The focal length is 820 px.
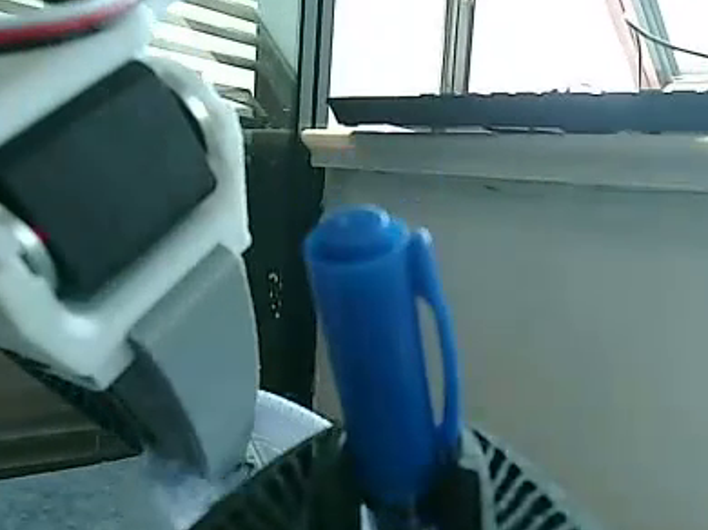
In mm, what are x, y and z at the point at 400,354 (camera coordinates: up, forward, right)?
(-12, 110, 6)

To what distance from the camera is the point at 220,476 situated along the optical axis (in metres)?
0.165

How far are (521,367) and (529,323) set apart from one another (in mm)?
33

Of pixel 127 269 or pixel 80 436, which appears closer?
pixel 127 269

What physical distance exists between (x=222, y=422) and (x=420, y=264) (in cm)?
6.4

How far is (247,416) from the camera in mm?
161

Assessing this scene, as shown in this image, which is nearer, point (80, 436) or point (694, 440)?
point (694, 440)

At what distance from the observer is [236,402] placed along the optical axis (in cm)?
15.6

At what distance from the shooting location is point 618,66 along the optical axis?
40.65 inches

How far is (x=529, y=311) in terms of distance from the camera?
1.892ft

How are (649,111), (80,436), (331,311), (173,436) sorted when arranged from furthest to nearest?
1. (80,436)
2. (649,111)
3. (173,436)
4. (331,311)

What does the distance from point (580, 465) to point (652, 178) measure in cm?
20.8

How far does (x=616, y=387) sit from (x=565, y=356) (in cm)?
4.5

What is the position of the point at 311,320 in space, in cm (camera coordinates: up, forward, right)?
(-5.2, 76.9, -3.9)

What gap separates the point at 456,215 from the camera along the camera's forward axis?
62.9cm

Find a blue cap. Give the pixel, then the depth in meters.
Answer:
(378, 334), 0.108 meters

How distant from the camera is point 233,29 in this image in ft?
2.470

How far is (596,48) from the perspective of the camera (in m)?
1.001
